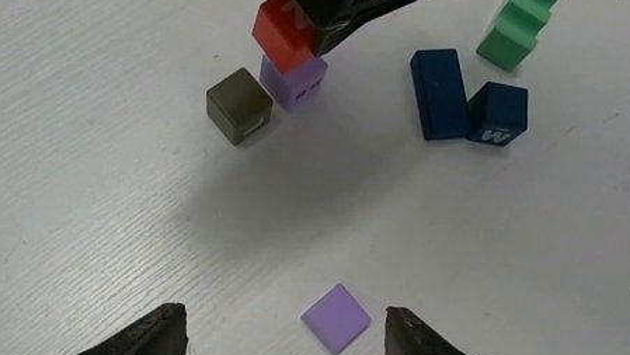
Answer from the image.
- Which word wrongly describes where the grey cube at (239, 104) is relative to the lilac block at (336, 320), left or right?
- right
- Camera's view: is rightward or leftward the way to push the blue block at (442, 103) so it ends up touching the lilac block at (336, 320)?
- leftward
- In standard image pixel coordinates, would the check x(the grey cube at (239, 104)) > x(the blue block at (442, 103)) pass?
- no
